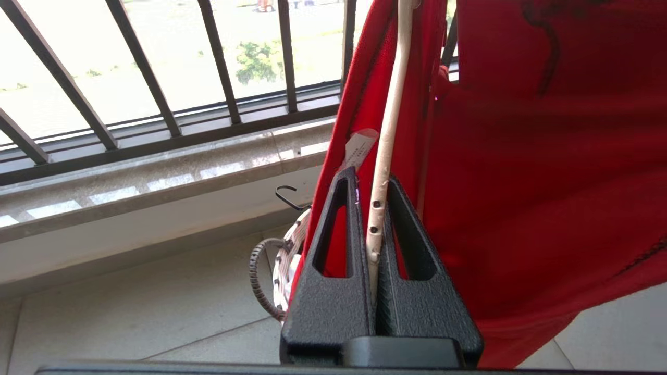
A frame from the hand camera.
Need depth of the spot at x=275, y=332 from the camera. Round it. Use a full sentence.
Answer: Measured from the camera, the spot at x=275, y=332 is 82 cm away.
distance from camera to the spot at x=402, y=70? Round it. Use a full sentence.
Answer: Relative to the camera, the spot at x=402, y=70 sits at a depth of 12 cm.
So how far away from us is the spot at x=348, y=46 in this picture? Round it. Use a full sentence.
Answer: Seen from the camera, the spot at x=348, y=46 lies at a depth of 73 cm.
